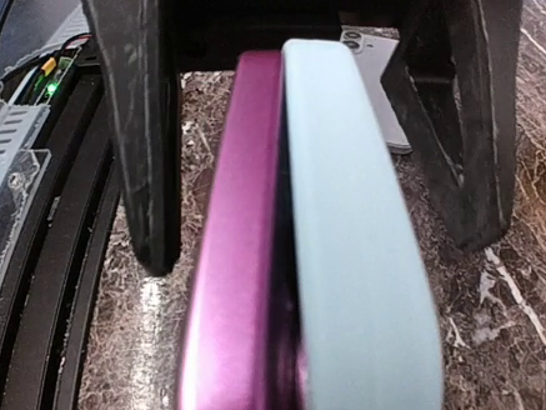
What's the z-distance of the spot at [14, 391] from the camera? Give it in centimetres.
16.6 centimetres
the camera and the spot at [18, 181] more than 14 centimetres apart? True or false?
true
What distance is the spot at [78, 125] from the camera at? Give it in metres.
0.282 metres
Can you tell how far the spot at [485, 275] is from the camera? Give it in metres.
0.210 metres
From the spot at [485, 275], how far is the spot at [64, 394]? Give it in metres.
0.221 metres
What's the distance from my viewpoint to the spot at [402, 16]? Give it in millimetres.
114 millimetres
